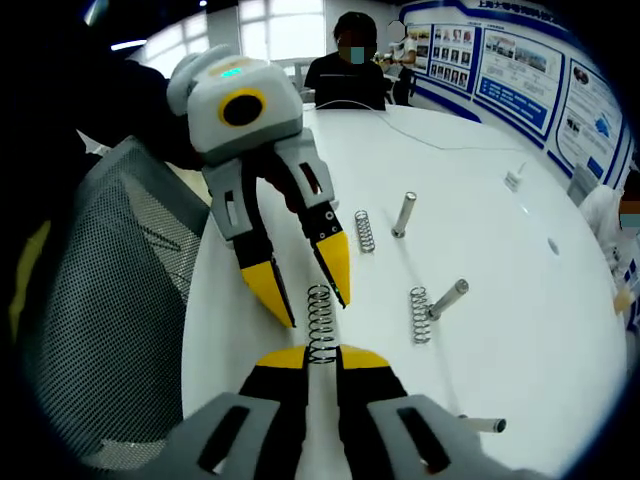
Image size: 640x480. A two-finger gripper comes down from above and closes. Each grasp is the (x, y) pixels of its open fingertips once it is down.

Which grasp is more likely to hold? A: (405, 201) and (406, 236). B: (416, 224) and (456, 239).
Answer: A

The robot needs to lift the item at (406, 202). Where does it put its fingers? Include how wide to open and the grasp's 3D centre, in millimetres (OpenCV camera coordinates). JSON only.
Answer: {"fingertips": [[385, 223], [420, 211]], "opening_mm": 51, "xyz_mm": [86, -32, 213]}

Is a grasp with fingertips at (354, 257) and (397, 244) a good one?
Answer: No

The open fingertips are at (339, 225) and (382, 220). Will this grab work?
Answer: No

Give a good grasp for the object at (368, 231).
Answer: [[345, 219], [375, 219]]

